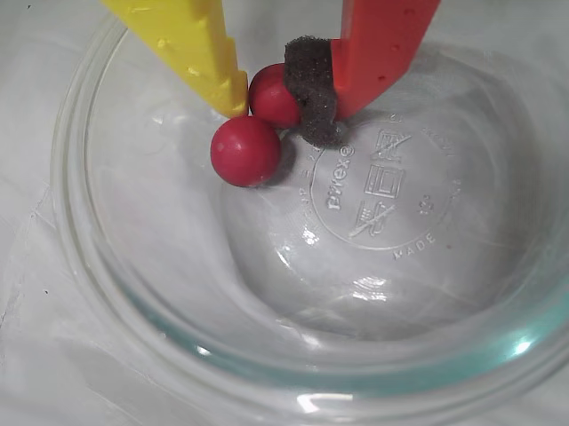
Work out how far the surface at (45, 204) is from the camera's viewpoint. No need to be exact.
Approximately 11 cm
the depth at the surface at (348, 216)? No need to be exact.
Approximately 9 cm
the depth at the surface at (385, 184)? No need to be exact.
Approximately 9 cm
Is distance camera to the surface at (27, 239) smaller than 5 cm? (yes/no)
No
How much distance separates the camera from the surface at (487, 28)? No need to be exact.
Approximately 9 cm
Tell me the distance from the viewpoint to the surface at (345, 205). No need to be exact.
Approximately 9 cm
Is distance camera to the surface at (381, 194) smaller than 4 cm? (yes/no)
No
